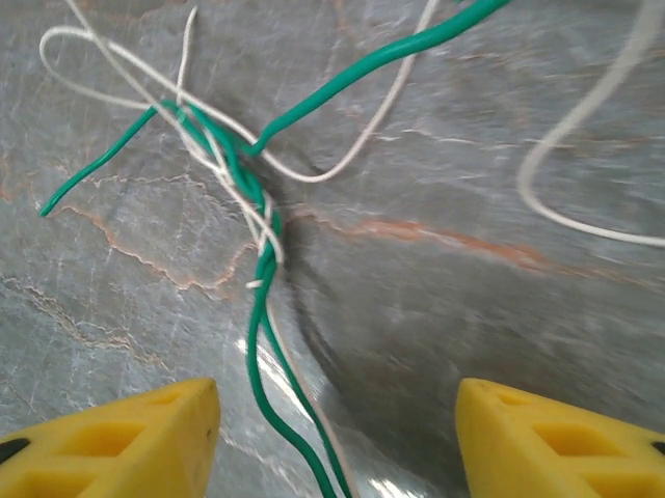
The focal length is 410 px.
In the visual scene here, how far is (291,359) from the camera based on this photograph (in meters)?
0.13

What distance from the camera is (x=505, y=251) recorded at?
11.0 cm

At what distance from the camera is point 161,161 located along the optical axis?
0.16 m

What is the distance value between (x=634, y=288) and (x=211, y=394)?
0.337 ft

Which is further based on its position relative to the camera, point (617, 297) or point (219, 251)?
point (219, 251)

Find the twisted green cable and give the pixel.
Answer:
(261, 312)

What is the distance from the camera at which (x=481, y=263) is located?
0.367 feet

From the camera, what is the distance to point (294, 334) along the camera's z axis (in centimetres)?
13.0

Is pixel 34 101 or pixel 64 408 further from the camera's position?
pixel 34 101

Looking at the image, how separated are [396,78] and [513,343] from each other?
0.09 metres

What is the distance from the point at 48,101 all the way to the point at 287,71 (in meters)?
0.13

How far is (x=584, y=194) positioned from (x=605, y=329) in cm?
3.4

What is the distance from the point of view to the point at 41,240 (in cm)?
18.4

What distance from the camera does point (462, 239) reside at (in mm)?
115

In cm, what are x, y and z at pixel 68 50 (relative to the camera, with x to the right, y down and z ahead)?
(-13.1, -9.5, 19.6)

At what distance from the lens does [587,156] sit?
10.6cm

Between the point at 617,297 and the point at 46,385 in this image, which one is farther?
the point at 46,385

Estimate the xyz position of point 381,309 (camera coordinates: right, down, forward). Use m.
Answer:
(0.013, 0.019, 0.120)
